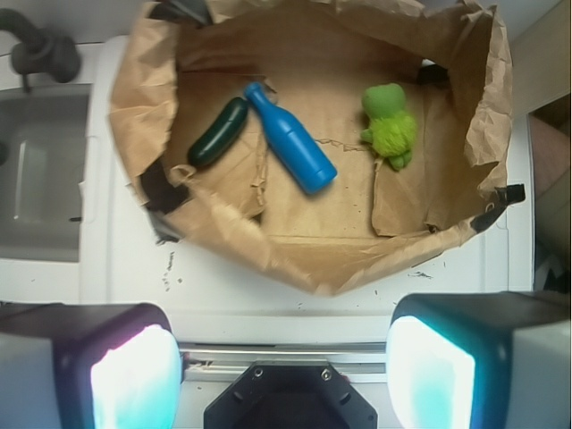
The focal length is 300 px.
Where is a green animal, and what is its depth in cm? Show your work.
Pixel: (391, 131)
Edges: (387, 158), (391, 84)
Apparent span = √((391 - 387)² + (158 - 84)²) = 74 px
Actual span ≈ 6.2 cm
Distance = focal length × actual span / apparent span = 300 × 6.2 / 74 = 25.1 cm
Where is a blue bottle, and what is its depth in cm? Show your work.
Pixel: (290, 142)
Edges: (247, 86), (325, 186)
Apparent span = √((325 - 247)² + (186 - 86)²) = 127 px
Actual span ≈ 11.1 cm
Distance = focal length × actual span / apparent span = 300 × 11.1 / 127 = 26.2 cm
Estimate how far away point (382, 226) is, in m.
0.266
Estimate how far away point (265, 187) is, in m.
0.276
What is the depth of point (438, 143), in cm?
27.4
